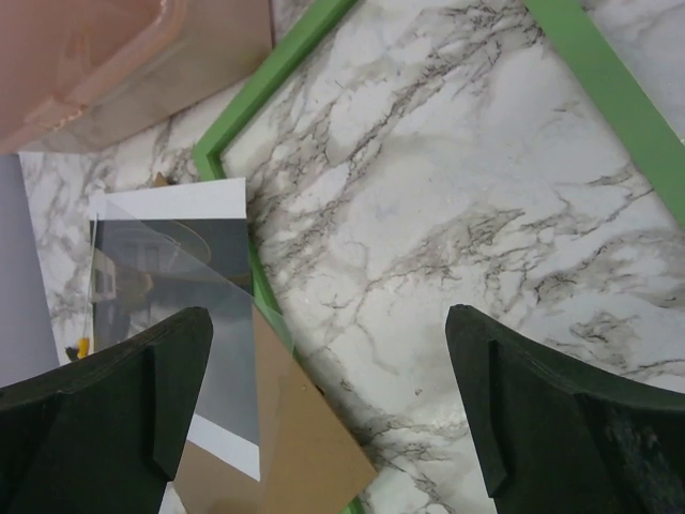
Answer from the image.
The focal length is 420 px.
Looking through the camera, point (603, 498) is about 2.6 in away.
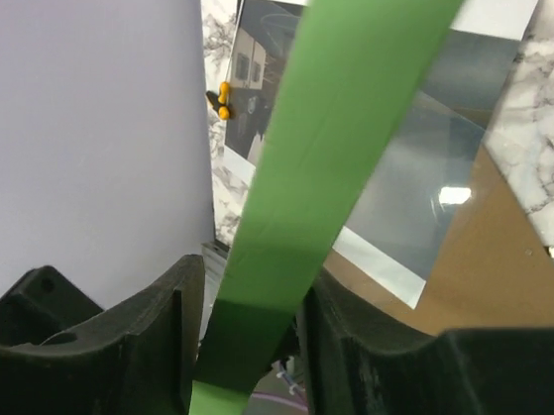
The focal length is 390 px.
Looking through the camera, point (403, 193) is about 15.3 in away.
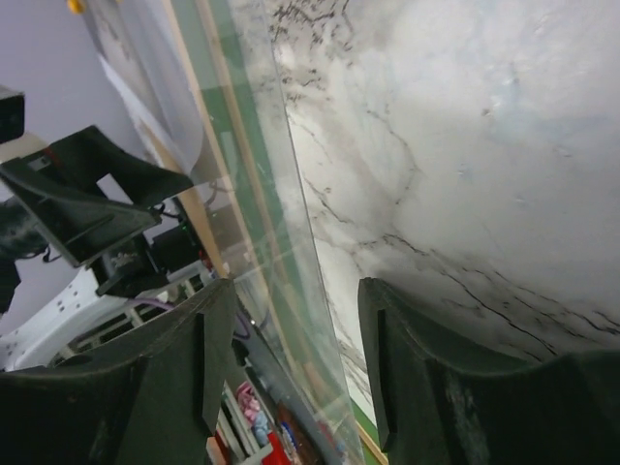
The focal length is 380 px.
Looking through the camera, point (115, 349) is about 3.1 in away.
